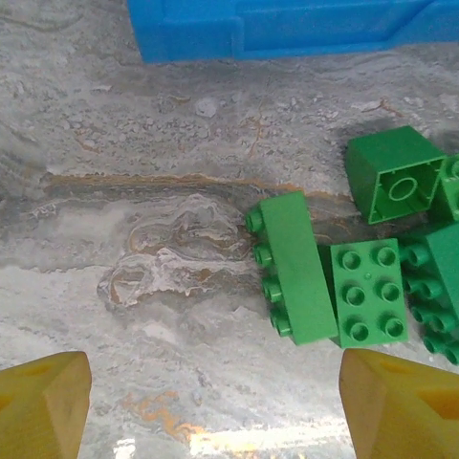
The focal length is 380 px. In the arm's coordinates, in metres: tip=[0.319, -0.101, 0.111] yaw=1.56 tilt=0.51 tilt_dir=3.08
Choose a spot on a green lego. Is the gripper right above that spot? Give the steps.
Green lego: at (393, 164)
Going straight down, the gripper lands at: (207, 312)
Offset right in the picture: about 0.079 m
Offset up in the picture: about 0.067 m
Picture right, in the arm's axes = (cos(yaw), sin(yaw)) = (cos(1.56), sin(1.56)) = (0.011, 1.000)
Picture up, in the arm's axes = (-sin(yaw), cos(yaw)) = (-1.000, 0.011)
Move = offset right * picture right + offset up * picture up = 0.079 * (0.011, 1.000) + 0.067 * (-1.000, 0.011) = (-0.066, 0.080) m
New position = tip + move = (0.319, -0.101) + (-0.066, 0.080) = (0.253, -0.021) m
Distance to move = sqrt((-0.066)^2 + 0.080^2) = 0.104 m
Lined up (within 0.02 m)? 0.104 >= 0.02, so no
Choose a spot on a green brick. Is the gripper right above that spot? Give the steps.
Green brick: at (453, 301)
Going straight down, the gripper lands at: (207, 312)
Offset right in the picture: about 0.105 m
Offset up in the picture: about 0.008 m
Picture right, in the arm's axes = (cos(yaw), sin(yaw)) = (cos(1.56), sin(1.56)) = (0.011, 1.000)
Picture up, in the arm's axes = (-sin(yaw), cos(yaw)) = (-1.000, 0.011)
Move = offset right * picture right + offset up * picture up = 0.105 * (0.011, 1.000) + 0.008 * (-1.000, 0.011) = (-0.007, 0.105) m
New position = tip + move = (0.319, -0.101) + (-0.007, 0.105) = (0.312, 0.004) m
Distance to move = sqrt((-0.007)^2 + 0.105^2) = 0.105 m
Lined up (within 0.02 m)? 0.105 >= 0.02, so no
